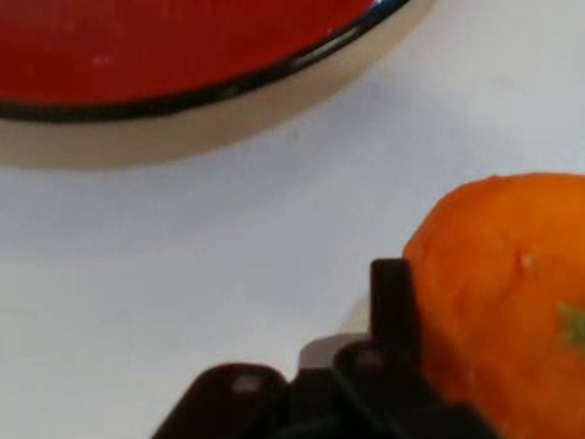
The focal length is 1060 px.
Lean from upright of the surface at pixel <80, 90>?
approx. 34 degrees
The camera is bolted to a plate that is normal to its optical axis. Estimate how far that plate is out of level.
approx. 13 degrees
